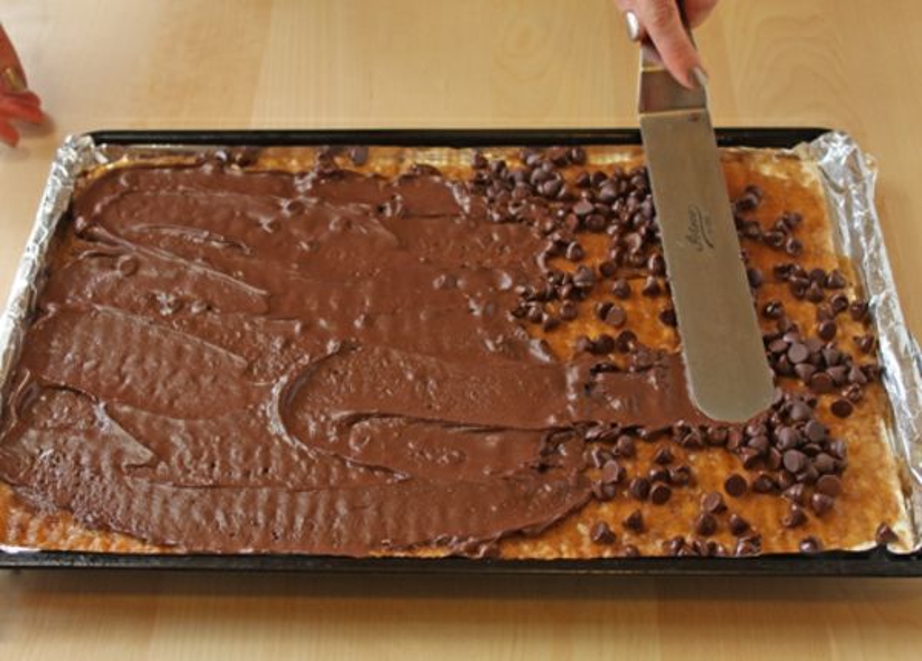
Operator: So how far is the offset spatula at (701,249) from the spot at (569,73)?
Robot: Approximately 19.7cm.
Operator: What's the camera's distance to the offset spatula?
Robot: 72.9cm from the camera.
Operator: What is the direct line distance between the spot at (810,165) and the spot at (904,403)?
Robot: That's roughly 14.9cm.
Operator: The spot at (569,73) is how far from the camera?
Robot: Around 88.2cm.
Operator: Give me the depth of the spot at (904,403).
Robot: I'd estimate 71.8cm.
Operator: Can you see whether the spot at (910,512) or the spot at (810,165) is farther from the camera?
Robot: The spot at (810,165) lies farther out.
